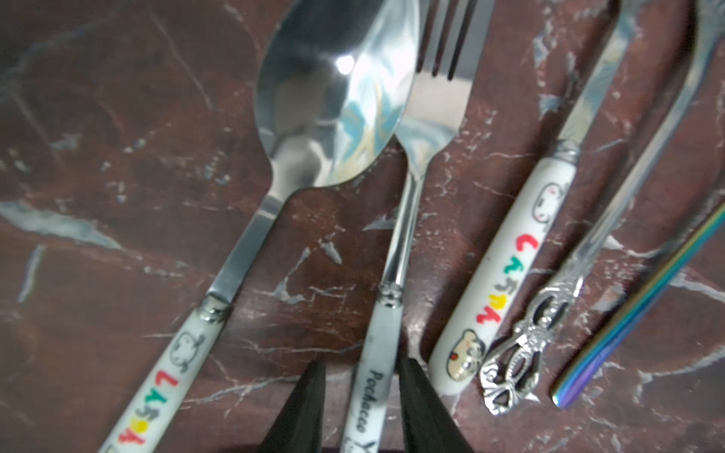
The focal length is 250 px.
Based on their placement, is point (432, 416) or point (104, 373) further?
point (104, 373)

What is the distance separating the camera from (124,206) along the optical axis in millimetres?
79

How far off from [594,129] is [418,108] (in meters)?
0.059

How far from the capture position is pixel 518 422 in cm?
11.0

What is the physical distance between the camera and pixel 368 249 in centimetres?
8.7

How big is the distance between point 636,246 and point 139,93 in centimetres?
17.1

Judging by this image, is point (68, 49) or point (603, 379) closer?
point (68, 49)

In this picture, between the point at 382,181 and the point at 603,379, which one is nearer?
the point at 382,181

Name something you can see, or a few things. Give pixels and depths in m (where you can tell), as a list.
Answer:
- spoon (329,98)
- fork (408,204): 0.082 m

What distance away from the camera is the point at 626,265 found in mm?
95

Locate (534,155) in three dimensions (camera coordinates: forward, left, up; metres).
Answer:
(0.083, -0.057, 0.021)

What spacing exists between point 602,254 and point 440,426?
0.085 meters

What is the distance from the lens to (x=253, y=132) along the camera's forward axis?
7.6cm

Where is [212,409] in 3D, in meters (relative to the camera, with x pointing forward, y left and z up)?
(0.098, 0.058, -0.066)

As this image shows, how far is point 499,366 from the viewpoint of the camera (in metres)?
0.100

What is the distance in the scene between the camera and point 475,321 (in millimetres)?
84

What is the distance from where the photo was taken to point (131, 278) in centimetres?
8.4

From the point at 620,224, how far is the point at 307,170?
0.112 m
